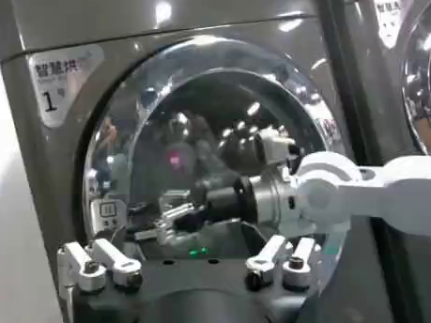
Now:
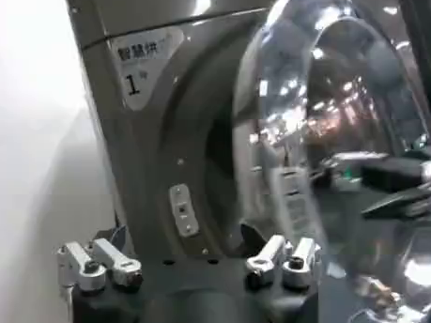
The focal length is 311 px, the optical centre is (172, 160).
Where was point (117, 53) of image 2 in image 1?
[35, 69]
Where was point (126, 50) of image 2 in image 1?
[43, 66]
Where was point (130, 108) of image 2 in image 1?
[47, 125]
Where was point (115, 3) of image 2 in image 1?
[34, 19]
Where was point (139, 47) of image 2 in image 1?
[57, 64]
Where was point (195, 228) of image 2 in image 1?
hidden
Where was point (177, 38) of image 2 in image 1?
[98, 56]
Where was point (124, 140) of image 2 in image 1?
[40, 156]
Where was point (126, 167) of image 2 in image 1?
[42, 183]
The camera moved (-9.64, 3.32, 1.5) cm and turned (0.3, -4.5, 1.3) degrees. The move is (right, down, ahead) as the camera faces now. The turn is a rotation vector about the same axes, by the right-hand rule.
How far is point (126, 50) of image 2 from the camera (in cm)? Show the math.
Match in image 1: (43, 66)
Lens distortion: small
With the camera's turn undone = (43, 66) rotated by (-0.3, 4.5, -1.3) degrees = (69, 73)
Disparity in x = 69 - 126 = -57 px
Pixels from centre = 69 - 172 = -103 px
Depth = (focal length × move right - pixels from centre × move ahead) / disparity = (311 × (-9.64) - (-103) × 1.5) / (-57) = (-2998.04 - (-154.5)) / (-57) = -2843.54 / (-57) = 49.9 cm
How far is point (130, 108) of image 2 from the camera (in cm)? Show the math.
Match in image 1: (47, 125)
Lens distortion: small
With the camera's turn undone = (47, 125) rotated by (-0.3, 4.5, -1.3) degrees = (74, 130)
Disparity in x = 74 - 130 = -56 px
Pixels from centre = 74 - 172 = -98 px
Depth = (focal length × move right - pixels from centre × move ahead) / disparity = (311 × (-9.64) - (-98) × 1.5) / (-56) = (-2998.04 - (-147)) / (-56) = -2851.04 / (-56) = 50.9 cm
